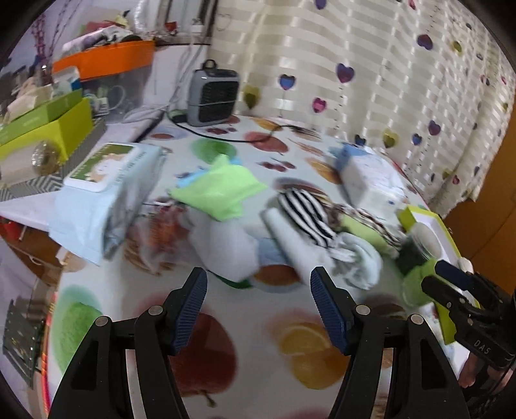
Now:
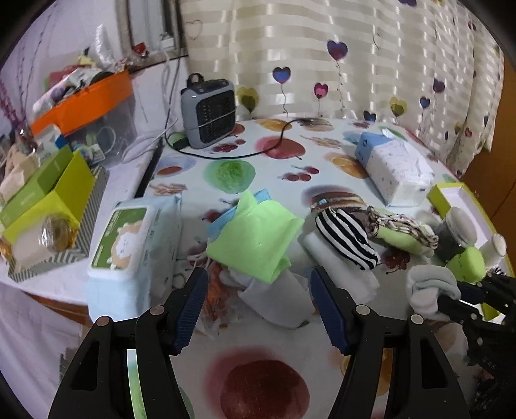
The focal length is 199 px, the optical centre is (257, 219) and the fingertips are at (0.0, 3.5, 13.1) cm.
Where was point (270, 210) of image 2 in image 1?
[238, 172]
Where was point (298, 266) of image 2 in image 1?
[254, 232]
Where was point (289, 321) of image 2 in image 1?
[228, 273]
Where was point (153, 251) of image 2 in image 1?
[126, 179]
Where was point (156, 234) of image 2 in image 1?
[135, 167]
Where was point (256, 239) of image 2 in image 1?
[218, 190]
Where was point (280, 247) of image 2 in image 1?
[237, 197]
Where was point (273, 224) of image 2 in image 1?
[237, 183]
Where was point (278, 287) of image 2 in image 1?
[226, 237]
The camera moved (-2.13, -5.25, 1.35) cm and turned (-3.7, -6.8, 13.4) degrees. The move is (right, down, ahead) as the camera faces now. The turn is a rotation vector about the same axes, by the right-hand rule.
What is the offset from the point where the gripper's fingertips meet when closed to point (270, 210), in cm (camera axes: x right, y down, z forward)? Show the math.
In image 1: (238, 172)
Lens distortion: small
Corrected for the turn = (238, 172) rotated by (3.7, 6.8, -13.4) degrees = (249, 162)
Parallax in y = 162 - 210 = -48 px
Pixels from centre = 162 - 219 = -57 px
Depth = (focal length × move down - pixels from centre × move ahead) / parallax = (199 × (-5.25) - (-57) × 1.35) / (-48) = (-1044.75 - (-76.95)) / (-48) = -967.8 / (-48) = 20.2 cm
Right of the camera = (x - centre x) × depth / focal length = (270 - 257) × 20.2 / 199 = 1.3 cm
Down from the camera = (y - centre y) × depth / focal length = (210 - 219) × 20.2 / 199 = -0.9 cm
Offset = (right, down, depth) - fingertips = (1.3, -0.9, 20.2) - (0.0, 3.5, 13.1) = (1.3, -4.4, 7.1) cm
Is that point where the fingertips would close? no
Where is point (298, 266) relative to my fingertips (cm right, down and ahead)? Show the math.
In image 1: (254, 232)
Lens distortion: small
Corrected for the turn = (254, 232) rotated by (3.7, 6.8, -13.4) degrees = (279, 217)
Parallax in y = 217 - 266 = -49 px
Pixels from centre = 217 - 219 = -2 px
Depth = (focal length × move down - pixels from centre × move ahead) / parallax = (199 × (-5.25) - (-2) × 1.35) / (-49) = (-1044.75 - (-2.7)) / (-49) = -1042.05 / (-49) = 21.3 cm
Right of the camera ≈ 4.5 cm
Down from the camera ≈ 5.3 cm
Offset = (right, down, depth) - fingertips = (4.5, 5.3, 21.3) - (0.0, 3.5, 13.1) = (4.5, 1.8, 8.2) cm
Is that point where the fingertips would close? no
